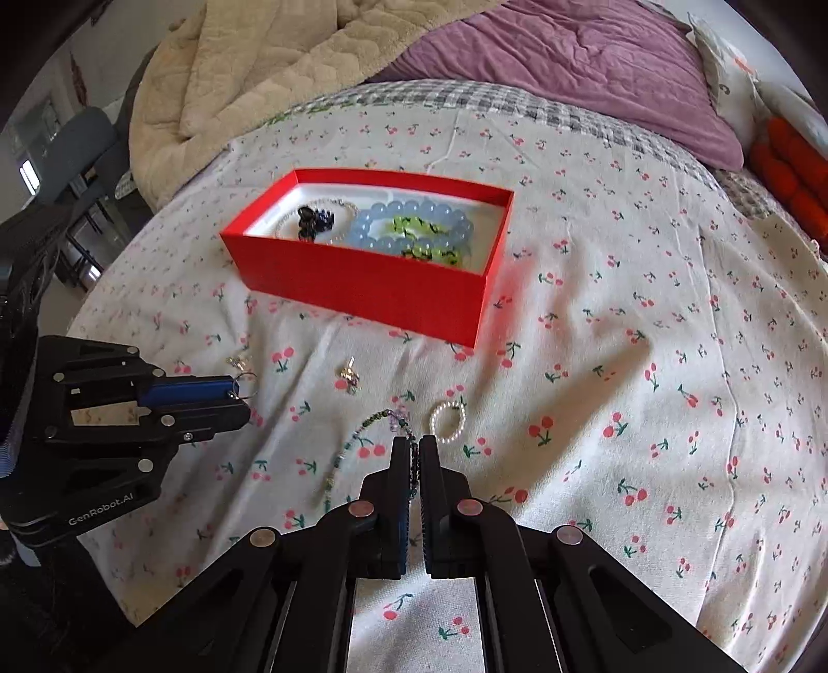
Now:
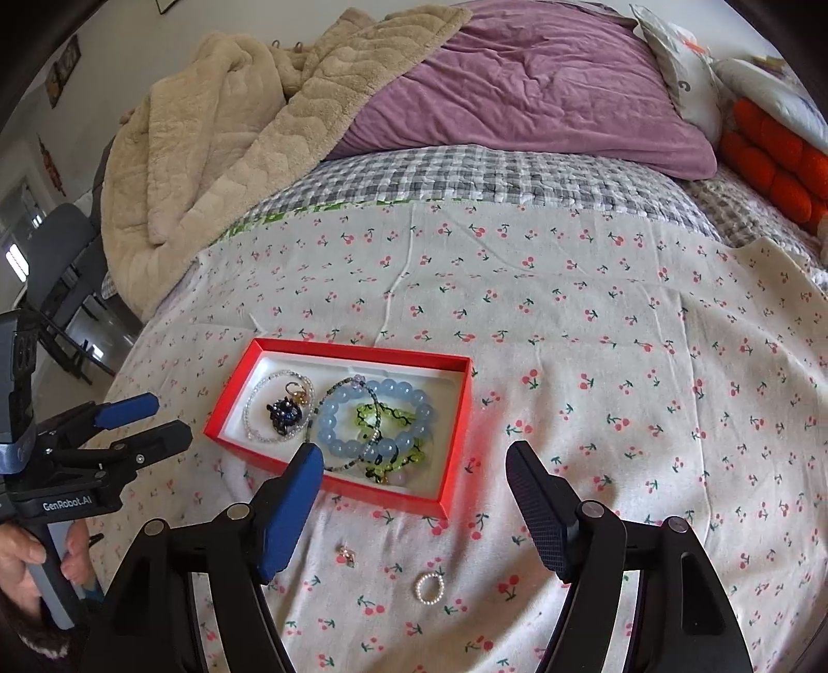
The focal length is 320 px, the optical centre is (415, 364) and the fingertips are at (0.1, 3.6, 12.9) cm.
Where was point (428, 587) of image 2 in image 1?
[445, 419]
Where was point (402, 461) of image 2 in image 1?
[439, 254]
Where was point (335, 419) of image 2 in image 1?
[368, 226]
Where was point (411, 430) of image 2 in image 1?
[450, 237]
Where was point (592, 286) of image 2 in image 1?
[619, 195]
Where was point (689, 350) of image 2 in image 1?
[705, 270]
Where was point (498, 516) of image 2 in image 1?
[530, 350]
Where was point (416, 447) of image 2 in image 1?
[455, 250]
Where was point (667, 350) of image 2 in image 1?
[686, 262]
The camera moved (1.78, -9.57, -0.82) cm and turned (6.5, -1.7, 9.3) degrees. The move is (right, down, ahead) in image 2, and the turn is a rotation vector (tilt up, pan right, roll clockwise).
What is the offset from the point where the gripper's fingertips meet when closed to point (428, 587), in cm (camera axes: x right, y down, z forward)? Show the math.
In image 1: (445, 419)
Lens distortion: too large to triangulate
Depth: about 16.4 cm
Right of the camera: about 0.8 cm
Down from the camera: about 13.9 cm
Offset = (right, down, depth) - fingertips = (0.8, 13.9, 16.4) - (0.1, 3.6, 12.9) = (0.7, 10.3, 3.5) cm
Would the fingertips close on that exact spot? no
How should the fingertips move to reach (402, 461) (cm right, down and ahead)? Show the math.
In image 1: (439, 254)
Lens distortion: small
Without the rotation = (439, 254) rotated by (-6.5, 1.7, -9.3) degrees = (433, 290)
Parallax in y = 290 - 461 = -171 px
Pixels from centre = 290 - 364 = -74 px
Depth = (focal length * move down - pixels from centre * move ahead) / parallax = (320 * (-9.57) - (-74) * (-0.82)) / (-171) = (-3062.4 - 60.68) / (-171) = -3123.08 / (-171) = 18.3 cm
Right of the camera: about -0.8 cm
Down from the camera: about 5.7 cm
Offset = (right, down, depth) - fingertips = (-0.8, 5.7, 18.3) - (0.1, 3.6, 12.9) = (-0.9, 2.1, 5.4) cm
Would the fingertips close on that exact spot? no
